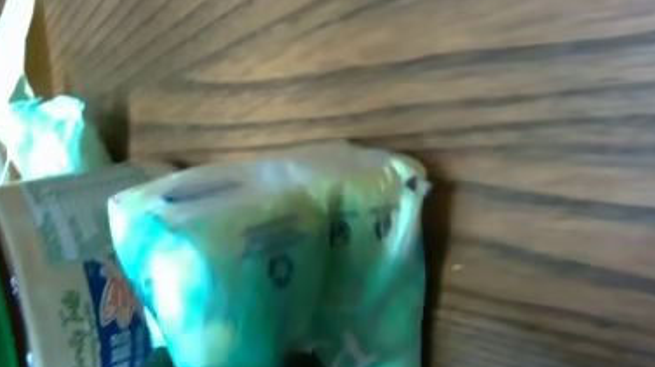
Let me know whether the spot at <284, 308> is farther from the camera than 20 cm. No.
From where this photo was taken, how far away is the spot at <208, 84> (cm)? 15.7 cm.
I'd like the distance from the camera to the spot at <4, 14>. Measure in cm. 27.7 cm.
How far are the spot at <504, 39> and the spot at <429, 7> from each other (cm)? 1.5 cm.
